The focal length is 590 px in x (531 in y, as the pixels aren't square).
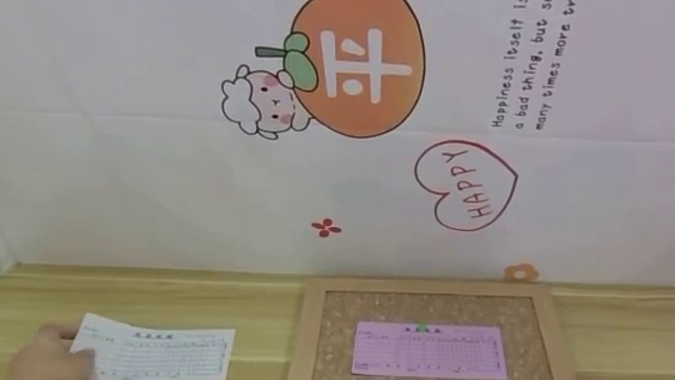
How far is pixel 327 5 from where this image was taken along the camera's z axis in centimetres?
54.1

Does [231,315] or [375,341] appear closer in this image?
[375,341]

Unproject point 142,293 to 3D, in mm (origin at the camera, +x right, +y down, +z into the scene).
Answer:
(-236, 141, 743)

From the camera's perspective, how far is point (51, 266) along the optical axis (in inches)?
31.33

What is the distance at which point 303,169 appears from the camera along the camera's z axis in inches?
25.82

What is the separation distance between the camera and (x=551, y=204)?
2.157 ft

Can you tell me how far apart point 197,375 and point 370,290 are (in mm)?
227

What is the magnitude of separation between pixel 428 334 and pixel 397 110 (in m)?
0.27

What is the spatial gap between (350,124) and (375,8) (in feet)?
0.41

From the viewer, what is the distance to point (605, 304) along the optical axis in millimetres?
685

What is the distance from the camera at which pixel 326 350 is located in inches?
24.58

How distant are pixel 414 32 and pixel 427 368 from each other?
1.196ft

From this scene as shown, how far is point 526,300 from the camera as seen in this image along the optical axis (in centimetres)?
68.9

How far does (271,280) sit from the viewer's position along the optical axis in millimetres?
753

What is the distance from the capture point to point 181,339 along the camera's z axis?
663mm

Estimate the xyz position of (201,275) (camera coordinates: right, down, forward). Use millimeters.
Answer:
(-174, 123, 779)

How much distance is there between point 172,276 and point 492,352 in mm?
416

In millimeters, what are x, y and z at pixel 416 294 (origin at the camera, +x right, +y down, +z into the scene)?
(96, 141, 709)

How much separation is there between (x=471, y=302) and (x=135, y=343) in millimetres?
382
